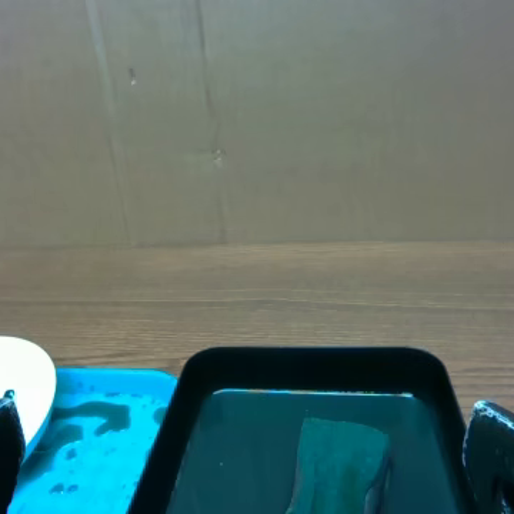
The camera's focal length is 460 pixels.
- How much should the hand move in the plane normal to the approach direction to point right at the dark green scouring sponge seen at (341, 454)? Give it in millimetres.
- 59 millimetres right / 150 millimetres down.
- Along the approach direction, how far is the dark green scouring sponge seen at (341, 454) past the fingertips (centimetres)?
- Roughly 12.9 centimetres.
